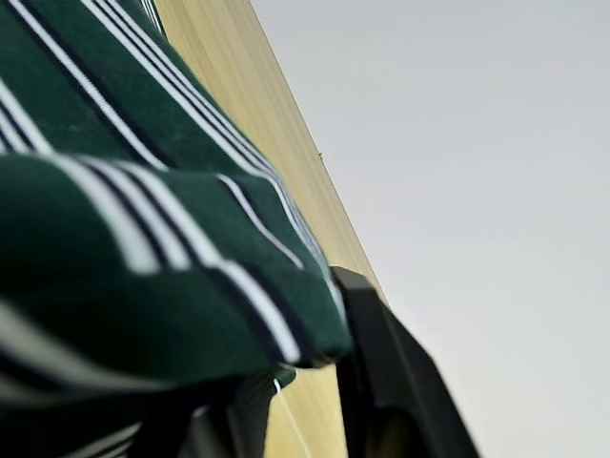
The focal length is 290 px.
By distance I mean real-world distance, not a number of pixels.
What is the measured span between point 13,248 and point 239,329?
50 mm

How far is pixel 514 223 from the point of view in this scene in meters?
0.596

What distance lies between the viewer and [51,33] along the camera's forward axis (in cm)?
9.8

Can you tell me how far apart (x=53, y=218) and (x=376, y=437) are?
81 mm

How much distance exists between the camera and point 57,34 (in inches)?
3.90

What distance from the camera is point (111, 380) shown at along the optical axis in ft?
0.211

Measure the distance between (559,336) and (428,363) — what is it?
749 millimetres

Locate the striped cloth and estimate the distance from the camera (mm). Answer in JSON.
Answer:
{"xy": [144, 239], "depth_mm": 71}

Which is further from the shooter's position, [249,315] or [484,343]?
[484,343]

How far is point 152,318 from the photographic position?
65 millimetres

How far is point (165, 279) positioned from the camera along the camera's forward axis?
0.068 m

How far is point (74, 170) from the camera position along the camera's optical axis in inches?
2.82

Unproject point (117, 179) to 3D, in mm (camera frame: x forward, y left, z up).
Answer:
(78, 50, 18)

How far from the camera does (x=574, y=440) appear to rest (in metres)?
0.601

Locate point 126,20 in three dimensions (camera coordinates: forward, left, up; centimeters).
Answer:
(11.7, 7.3, 9.2)

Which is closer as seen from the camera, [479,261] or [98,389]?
[98,389]

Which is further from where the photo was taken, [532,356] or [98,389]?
[532,356]
